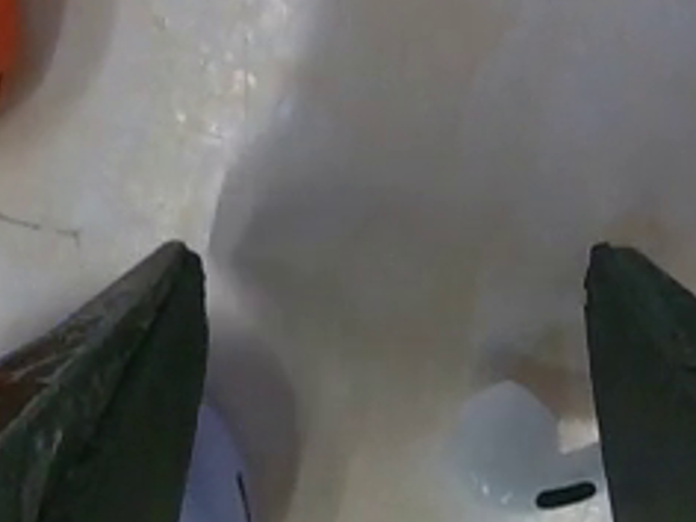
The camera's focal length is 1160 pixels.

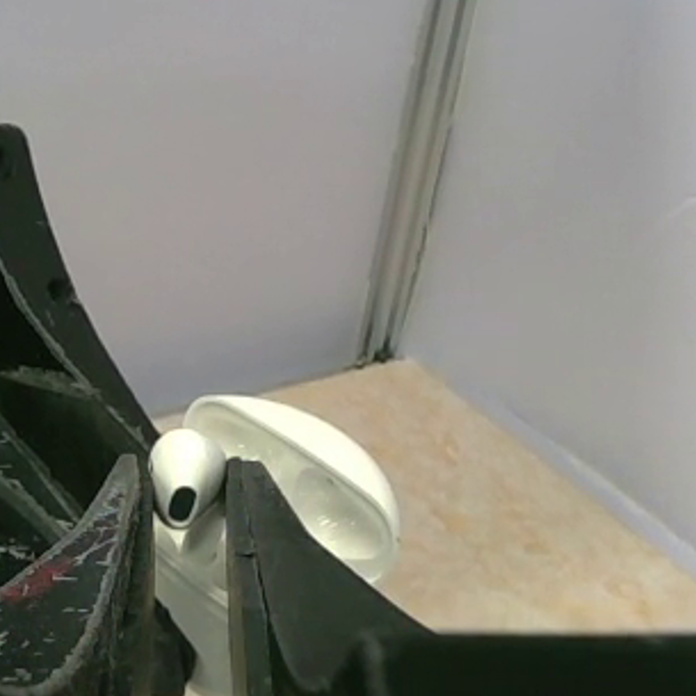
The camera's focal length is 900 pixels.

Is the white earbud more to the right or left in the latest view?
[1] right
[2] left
[2]
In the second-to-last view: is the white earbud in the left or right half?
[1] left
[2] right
[2]
